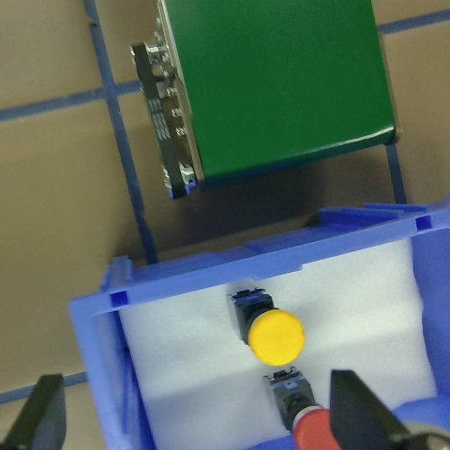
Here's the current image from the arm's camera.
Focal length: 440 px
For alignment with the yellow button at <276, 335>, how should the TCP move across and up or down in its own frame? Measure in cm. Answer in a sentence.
In the end effector's frame, pointing the fingers straight at the yellow button at <276, 335> calls for a shift of 6 cm to the right and 3 cm down.
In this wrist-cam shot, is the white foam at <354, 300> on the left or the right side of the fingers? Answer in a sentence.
From the hand's current position, the white foam at <354, 300> is to the right.
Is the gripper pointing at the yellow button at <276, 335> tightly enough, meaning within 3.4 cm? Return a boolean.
false
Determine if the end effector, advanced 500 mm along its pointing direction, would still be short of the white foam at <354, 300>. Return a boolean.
false
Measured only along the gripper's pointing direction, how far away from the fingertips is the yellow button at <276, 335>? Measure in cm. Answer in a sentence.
The approach-axis offset between the TCP and the yellow button at <276, 335> is 13 cm.
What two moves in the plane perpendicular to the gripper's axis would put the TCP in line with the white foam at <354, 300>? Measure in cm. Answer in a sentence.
The sideways and vertical offset from the gripper's axis to the white foam at <354, 300> is 15 cm to the right and 3 cm down.
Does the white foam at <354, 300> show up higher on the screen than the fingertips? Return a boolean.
True.
